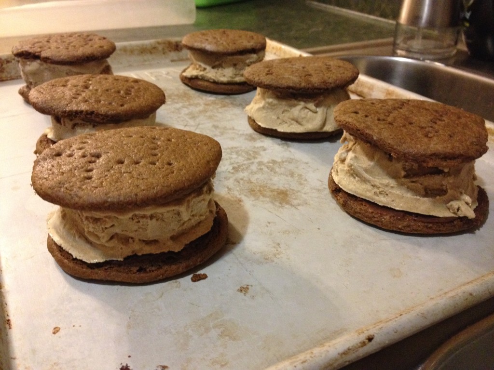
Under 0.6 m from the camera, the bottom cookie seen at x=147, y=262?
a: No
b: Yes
b
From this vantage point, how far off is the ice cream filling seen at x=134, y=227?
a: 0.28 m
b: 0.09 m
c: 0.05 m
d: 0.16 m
a
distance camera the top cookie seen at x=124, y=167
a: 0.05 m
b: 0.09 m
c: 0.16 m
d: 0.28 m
d
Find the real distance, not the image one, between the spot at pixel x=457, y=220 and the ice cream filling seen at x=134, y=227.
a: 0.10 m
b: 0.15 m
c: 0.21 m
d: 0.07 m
b
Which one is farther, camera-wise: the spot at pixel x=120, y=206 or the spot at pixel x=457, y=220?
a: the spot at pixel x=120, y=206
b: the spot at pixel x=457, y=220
b
